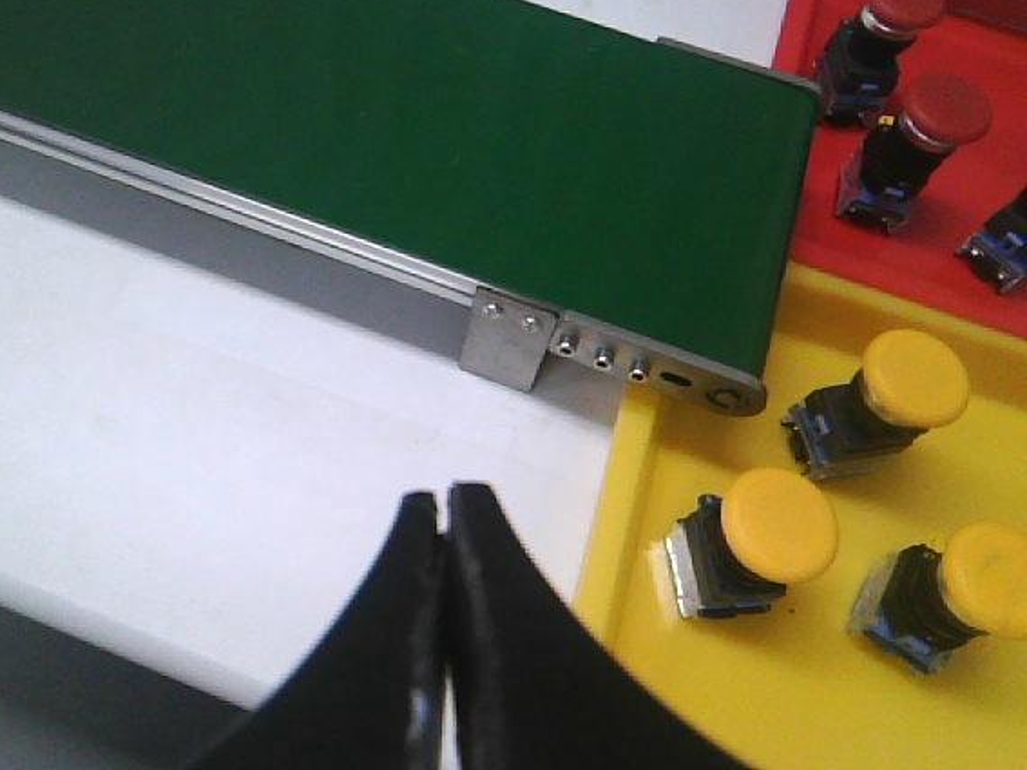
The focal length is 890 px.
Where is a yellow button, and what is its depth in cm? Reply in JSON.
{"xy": [779, 524], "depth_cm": 29.2}
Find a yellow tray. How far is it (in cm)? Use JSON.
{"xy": [787, 689], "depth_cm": 33.9}
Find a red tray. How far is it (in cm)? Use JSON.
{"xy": [980, 37], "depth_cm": 52.1}
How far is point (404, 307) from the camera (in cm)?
40.8
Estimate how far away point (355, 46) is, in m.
0.388
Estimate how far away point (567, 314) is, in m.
0.331
